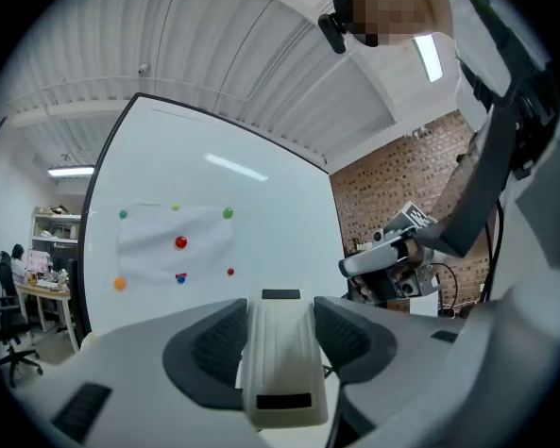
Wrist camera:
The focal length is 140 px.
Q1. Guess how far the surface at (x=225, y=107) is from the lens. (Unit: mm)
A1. Approx. 1565 mm

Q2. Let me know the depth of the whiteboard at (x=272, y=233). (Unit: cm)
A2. Approx. 60.6 cm

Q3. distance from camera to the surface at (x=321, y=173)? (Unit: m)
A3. Approx. 1.044 m

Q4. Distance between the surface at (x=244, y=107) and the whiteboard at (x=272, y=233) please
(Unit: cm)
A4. Approx. 199.7 cm

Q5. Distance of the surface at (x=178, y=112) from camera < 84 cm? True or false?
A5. True

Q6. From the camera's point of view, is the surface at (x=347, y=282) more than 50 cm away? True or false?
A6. True

